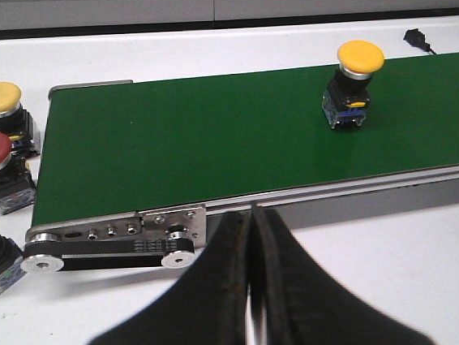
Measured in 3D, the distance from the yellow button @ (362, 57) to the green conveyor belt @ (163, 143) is 184 mm.
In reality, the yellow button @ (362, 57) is 37 mm wide.
